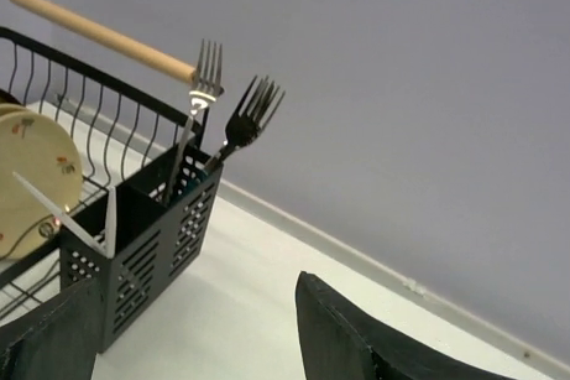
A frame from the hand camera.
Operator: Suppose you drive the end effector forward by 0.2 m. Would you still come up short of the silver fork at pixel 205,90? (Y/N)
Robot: Y
